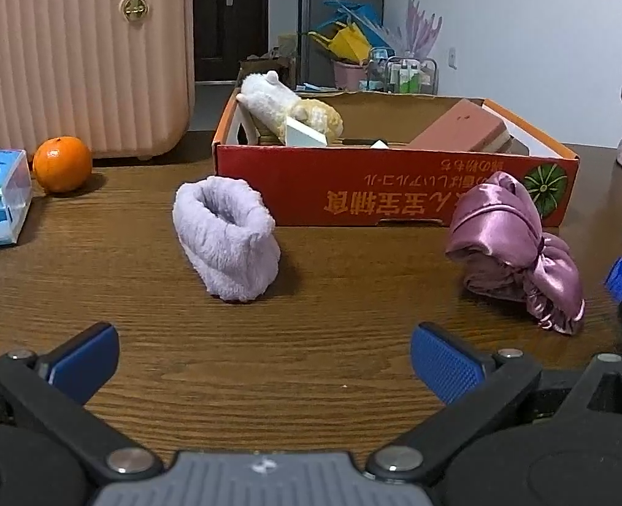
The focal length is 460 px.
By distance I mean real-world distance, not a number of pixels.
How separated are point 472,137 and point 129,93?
0.35m

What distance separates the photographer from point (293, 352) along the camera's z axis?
258mm

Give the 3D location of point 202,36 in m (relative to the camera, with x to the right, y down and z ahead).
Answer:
(-1.093, -2.227, 4.275)

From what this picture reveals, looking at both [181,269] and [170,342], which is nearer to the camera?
[170,342]

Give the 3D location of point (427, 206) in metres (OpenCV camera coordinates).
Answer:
(0.100, -0.039, 0.381)

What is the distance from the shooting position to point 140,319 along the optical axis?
27.2cm

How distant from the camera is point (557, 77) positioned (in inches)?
43.09

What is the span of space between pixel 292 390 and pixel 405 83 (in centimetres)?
188.7

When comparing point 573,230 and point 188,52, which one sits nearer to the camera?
point 573,230

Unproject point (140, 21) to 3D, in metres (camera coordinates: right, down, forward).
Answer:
(-0.171, -0.235, 0.403)

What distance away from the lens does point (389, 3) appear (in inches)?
101.87

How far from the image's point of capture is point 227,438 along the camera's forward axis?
204mm

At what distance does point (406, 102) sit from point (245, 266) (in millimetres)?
377

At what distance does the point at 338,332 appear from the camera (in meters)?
0.28

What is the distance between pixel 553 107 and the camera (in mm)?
1136

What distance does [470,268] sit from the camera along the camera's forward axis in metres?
0.29

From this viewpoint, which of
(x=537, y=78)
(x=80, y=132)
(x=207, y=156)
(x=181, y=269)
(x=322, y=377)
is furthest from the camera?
(x=537, y=78)

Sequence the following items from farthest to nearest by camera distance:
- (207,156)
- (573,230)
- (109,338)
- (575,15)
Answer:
(575,15) → (207,156) → (573,230) → (109,338)

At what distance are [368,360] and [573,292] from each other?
13.7 centimetres

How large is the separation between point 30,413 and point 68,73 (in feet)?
1.52

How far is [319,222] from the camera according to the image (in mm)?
383

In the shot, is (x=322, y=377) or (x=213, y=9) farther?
(x=213, y=9)

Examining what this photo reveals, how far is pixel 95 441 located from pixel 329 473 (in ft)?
0.12
